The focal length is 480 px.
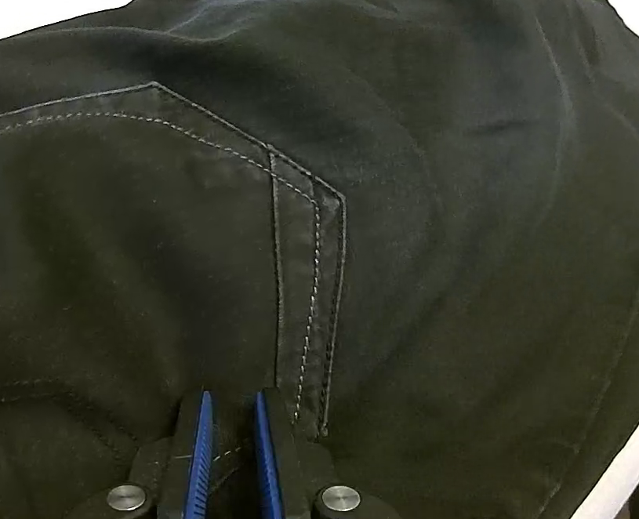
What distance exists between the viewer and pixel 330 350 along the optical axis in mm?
135

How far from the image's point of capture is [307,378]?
5.14 inches

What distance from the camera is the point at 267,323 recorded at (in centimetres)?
13.1

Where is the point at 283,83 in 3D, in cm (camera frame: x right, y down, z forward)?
(-1.1, -6.0, 15.7)

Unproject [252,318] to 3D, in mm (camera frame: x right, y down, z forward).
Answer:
(-18, 16, 129)

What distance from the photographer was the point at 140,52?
146 mm

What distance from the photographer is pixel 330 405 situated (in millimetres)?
131

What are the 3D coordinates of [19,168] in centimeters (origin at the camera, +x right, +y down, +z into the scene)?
(-8.1, -2.6, 11.3)

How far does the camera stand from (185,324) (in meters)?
0.122

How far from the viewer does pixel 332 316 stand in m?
0.138

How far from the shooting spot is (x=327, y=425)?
12.9 centimetres

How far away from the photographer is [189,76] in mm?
149
